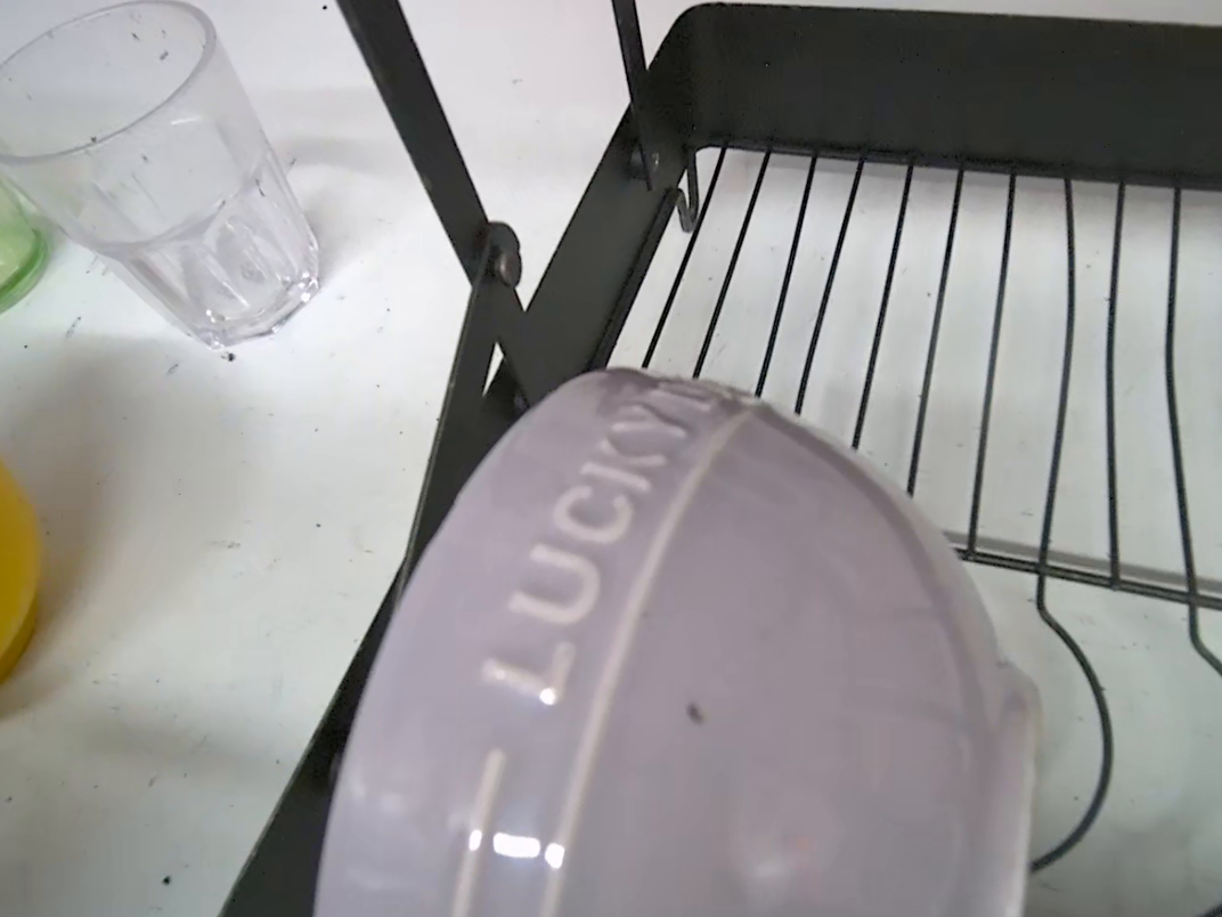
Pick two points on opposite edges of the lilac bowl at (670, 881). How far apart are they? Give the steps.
True size ~ 6.9 cm
Edge pixels: (343, 763), (1024, 846)
Size in the image = sqrt((1024 - 343)**2 + (846 - 763)**2) = 686 px
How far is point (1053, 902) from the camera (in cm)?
18.0
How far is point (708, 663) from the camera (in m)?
0.074
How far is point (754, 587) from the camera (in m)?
0.078
